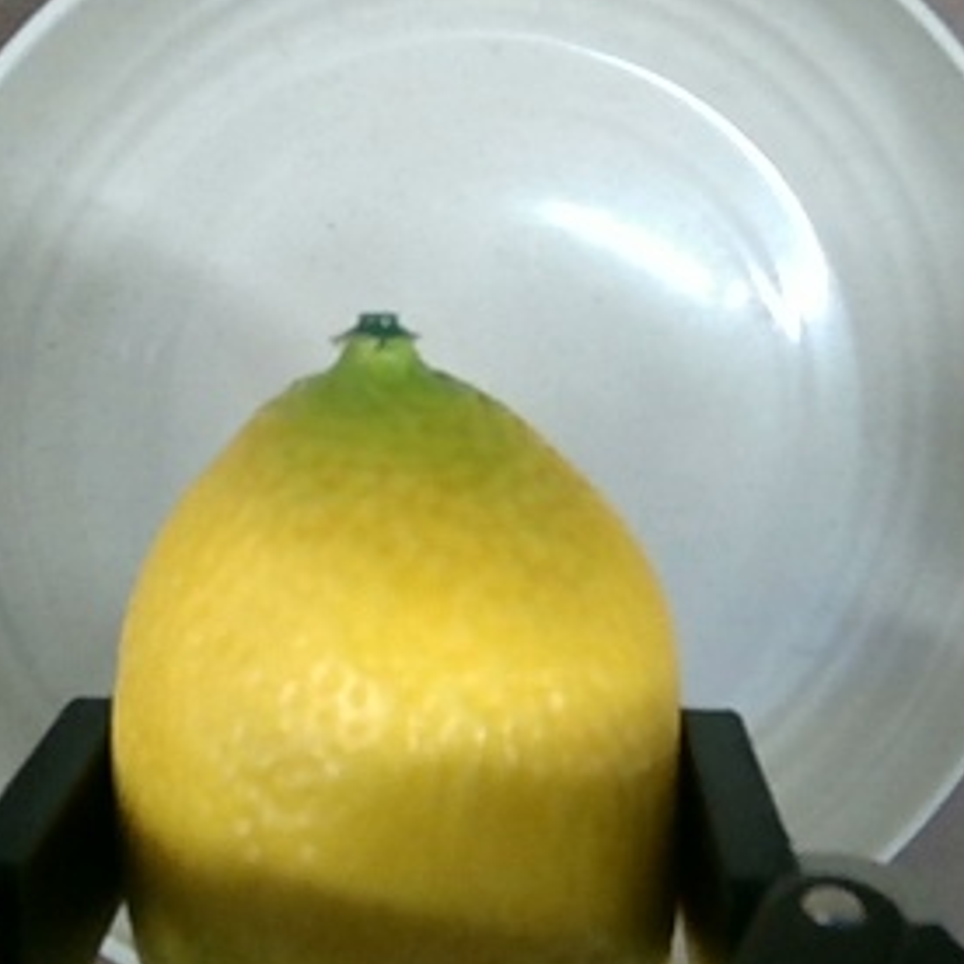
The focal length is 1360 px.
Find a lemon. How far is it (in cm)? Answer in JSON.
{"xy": [396, 689], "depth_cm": 12.1}
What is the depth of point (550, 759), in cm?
12.3
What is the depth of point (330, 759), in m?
0.120
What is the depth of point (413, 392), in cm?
14.2
